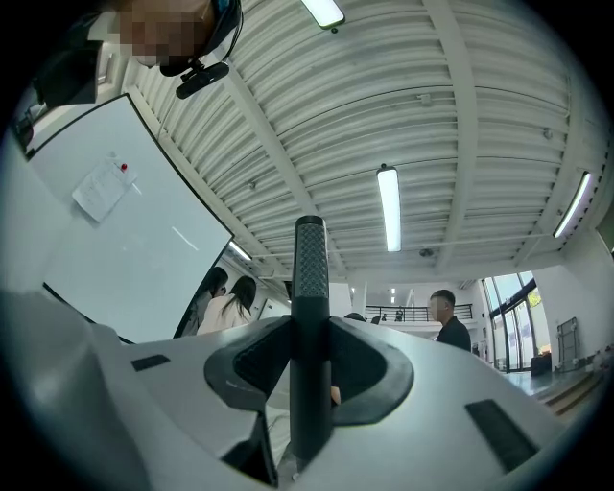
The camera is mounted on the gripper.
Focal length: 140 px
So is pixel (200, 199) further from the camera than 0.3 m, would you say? Yes.
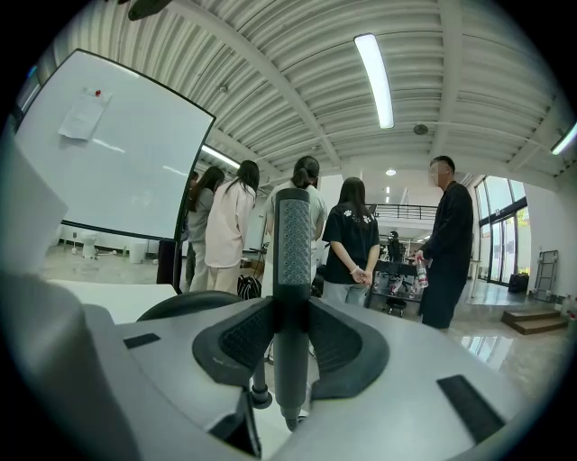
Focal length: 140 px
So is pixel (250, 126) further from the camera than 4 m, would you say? No.
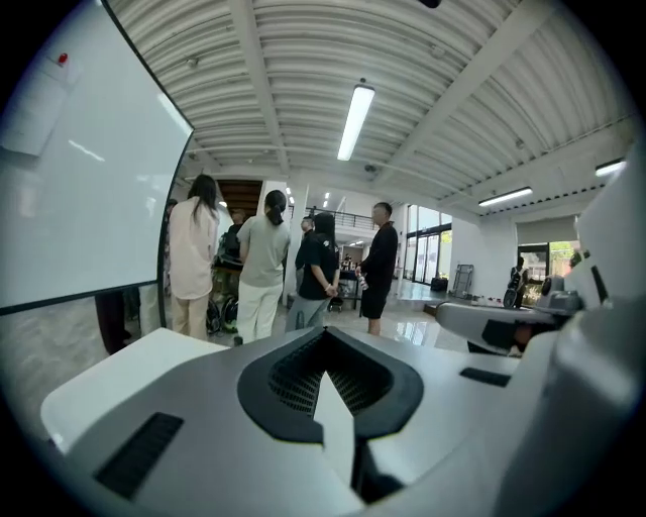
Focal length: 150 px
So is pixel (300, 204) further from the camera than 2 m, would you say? Yes.
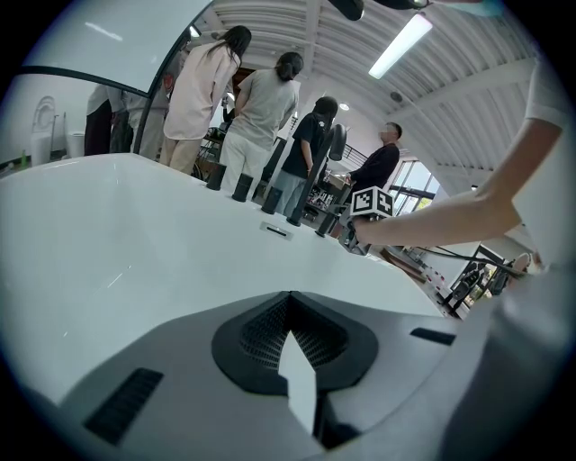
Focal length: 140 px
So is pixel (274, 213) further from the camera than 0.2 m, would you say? Yes.
